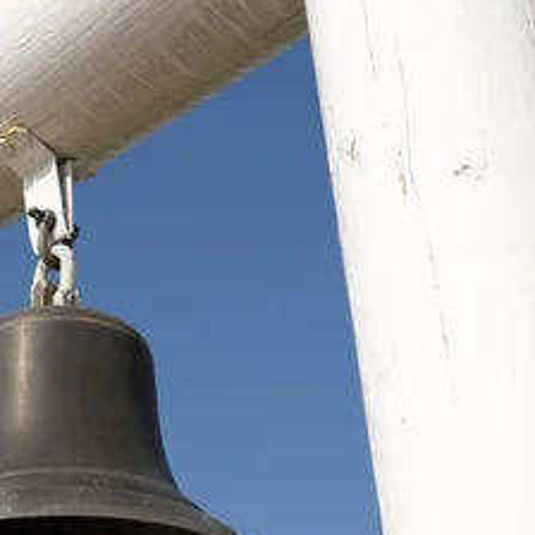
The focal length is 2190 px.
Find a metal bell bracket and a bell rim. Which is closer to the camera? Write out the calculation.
Metal bell bracket: pixel (44, 211), depth: about 168.6 cm
Bell rim: pixel (60, 507), depth: about 148.5 cm
Comparison: 148.5 < 168.6
Closer: bell rim
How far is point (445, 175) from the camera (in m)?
1.350
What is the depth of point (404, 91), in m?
1.380
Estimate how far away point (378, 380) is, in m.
1.348
